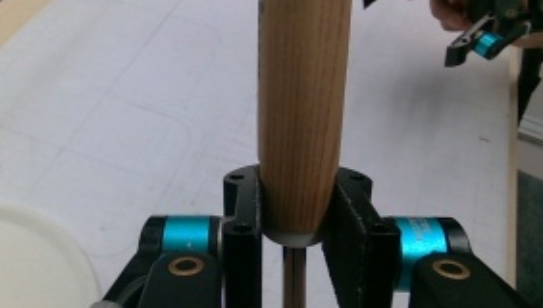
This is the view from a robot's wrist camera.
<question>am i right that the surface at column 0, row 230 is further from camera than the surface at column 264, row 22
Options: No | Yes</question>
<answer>Yes</answer>
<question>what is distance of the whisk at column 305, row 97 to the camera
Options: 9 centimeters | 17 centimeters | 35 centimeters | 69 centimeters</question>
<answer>9 centimeters</answer>
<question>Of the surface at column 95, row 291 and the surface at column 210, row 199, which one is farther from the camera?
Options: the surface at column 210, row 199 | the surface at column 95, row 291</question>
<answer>the surface at column 210, row 199</answer>
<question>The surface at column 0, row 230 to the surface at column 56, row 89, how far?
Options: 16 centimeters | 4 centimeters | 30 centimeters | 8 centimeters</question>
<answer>16 centimeters</answer>
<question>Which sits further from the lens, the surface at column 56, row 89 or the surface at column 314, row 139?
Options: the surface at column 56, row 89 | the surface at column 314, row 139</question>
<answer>the surface at column 56, row 89</answer>
